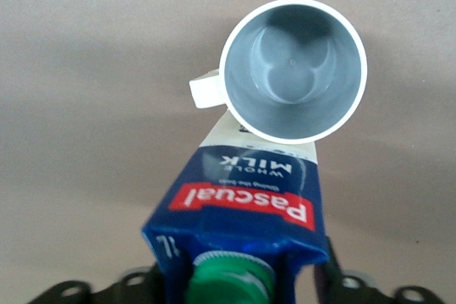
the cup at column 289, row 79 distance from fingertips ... 6.4 inches
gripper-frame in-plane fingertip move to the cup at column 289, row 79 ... right: 1.0 inches, then up: 4.0 inches
